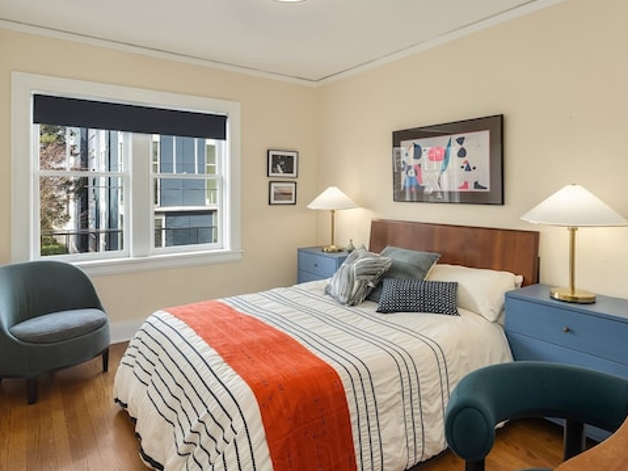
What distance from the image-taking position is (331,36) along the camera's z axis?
348 cm

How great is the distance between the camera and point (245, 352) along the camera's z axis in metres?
2.06

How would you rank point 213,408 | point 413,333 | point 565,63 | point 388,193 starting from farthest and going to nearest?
point 388,193
point 565,63
point 413,333
point 213,408

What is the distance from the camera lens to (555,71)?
280cm

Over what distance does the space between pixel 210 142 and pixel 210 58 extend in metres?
0.80

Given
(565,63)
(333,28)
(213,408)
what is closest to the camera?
(213,408)

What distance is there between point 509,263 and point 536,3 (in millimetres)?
1724

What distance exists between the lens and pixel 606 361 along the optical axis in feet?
7.08

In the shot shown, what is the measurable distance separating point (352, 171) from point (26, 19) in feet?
9.59

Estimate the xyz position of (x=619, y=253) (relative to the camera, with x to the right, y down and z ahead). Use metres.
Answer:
(1.80, 0.11, 2.54)

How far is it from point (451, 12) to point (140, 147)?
2795 millimetres

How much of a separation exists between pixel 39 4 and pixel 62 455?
2851 mm

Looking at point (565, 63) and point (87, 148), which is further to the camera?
point (87, 148)

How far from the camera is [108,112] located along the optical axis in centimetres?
375

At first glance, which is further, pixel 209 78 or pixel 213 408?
pixel 209 78

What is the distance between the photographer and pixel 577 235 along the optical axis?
2.72 meters

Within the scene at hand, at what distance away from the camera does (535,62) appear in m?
2.90

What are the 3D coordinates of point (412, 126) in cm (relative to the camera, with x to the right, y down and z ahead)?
(86, -95, 379)

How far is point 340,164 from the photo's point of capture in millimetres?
4620

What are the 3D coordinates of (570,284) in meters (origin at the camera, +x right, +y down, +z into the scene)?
(1.46, 0.28, 2.47)

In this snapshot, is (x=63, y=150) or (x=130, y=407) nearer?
(x=130, y=407)

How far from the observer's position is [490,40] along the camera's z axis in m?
3.16

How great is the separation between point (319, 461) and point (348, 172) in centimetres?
320
